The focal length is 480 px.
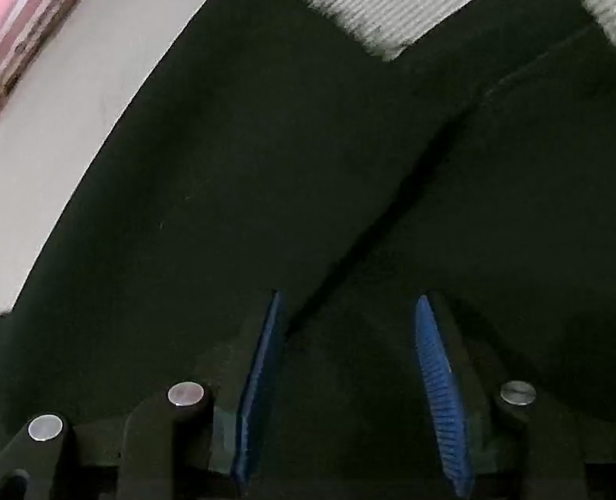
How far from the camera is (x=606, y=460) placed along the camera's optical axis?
64 mm

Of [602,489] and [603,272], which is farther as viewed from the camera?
[603,272]

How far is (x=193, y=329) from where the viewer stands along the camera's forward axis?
0.193m

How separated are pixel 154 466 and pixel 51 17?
1.672ft

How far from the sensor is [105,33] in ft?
1.077

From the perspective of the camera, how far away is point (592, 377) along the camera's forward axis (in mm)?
99

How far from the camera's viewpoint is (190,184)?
20.1 centimetres

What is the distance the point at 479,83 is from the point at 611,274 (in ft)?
0.219

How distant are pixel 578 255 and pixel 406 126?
6.5 centimetres

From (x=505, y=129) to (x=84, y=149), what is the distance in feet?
0.916

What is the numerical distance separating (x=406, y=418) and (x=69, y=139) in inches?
12.47

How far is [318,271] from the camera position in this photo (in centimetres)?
15.4

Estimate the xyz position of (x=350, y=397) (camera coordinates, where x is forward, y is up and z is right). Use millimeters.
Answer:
(141, -45, 12)

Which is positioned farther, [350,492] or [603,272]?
[350,492]

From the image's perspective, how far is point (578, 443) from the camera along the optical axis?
63 millimetres

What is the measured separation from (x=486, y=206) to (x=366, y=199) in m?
0.037

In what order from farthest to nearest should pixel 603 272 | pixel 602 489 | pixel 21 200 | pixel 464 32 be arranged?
pixel 21 200 → pixel 464 32 → pixel 603 272 → pixel 602 489

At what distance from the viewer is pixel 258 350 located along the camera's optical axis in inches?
3.79

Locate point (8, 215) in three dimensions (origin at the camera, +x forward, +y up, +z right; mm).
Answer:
(406, 23, -294)

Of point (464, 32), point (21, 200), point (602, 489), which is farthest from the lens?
point (21, 200)

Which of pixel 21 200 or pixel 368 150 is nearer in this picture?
pixel 368 150

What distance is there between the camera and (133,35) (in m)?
0.292

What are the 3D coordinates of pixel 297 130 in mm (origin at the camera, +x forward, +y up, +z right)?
(171, 43, -4)
